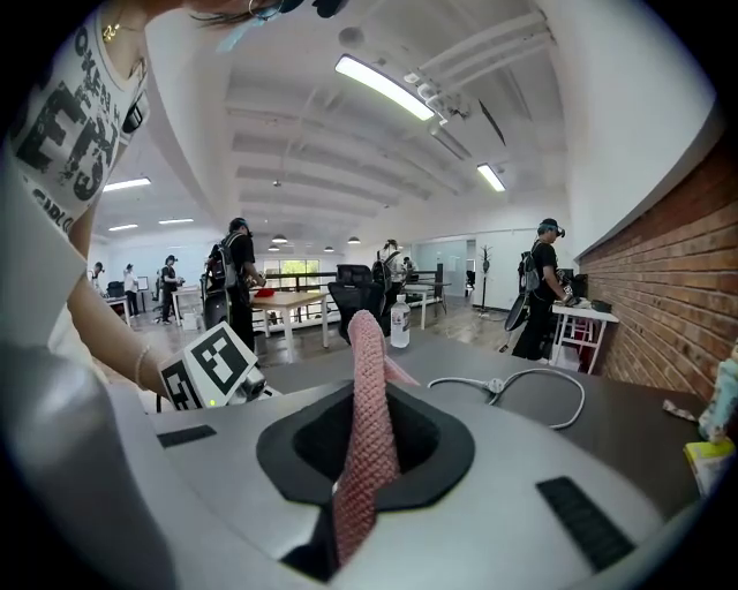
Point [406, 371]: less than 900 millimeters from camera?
yes
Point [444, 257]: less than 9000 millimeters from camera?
yes
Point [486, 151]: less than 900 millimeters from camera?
no
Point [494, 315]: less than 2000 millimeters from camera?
no
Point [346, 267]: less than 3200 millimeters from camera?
yes
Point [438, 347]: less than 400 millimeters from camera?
no
